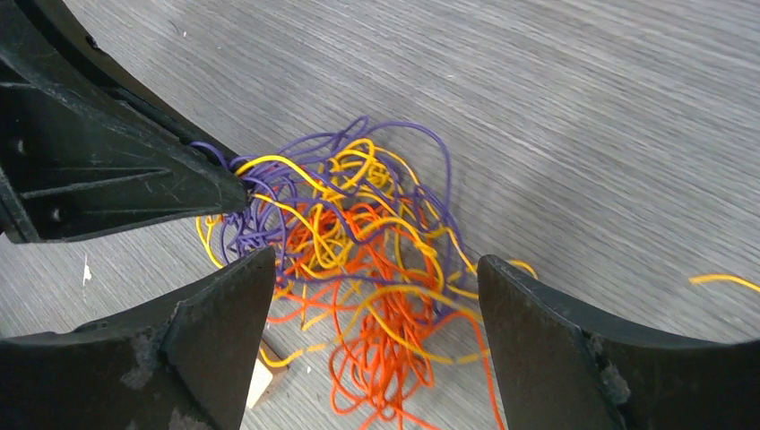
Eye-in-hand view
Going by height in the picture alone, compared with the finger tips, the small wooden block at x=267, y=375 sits lower.
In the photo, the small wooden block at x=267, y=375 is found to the left of the gripper.
